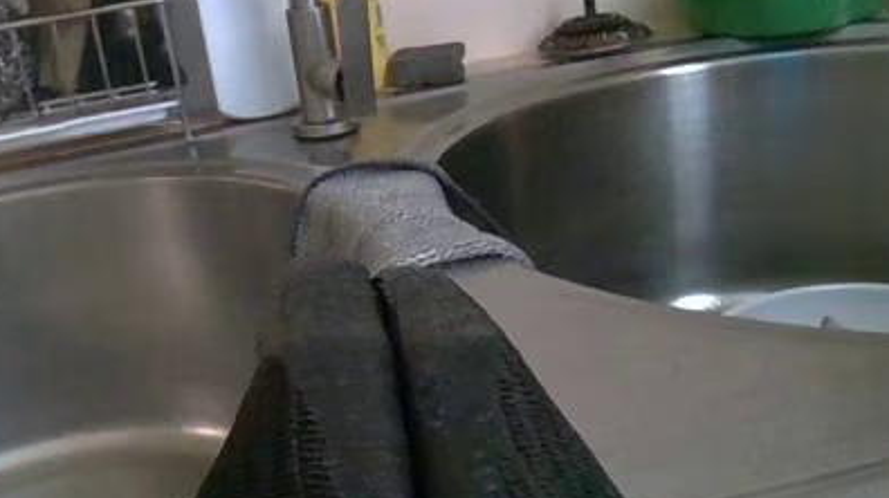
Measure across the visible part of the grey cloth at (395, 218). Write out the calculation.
True size: about 8.5 cm
Edge pixels: (295, 224), (486, 213)
Size in pixels = sqrt((486 - 295)^2 + (224 - 213)^2) = 191 px
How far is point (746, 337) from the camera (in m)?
0.222
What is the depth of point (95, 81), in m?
0.527
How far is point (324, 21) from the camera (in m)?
0.486
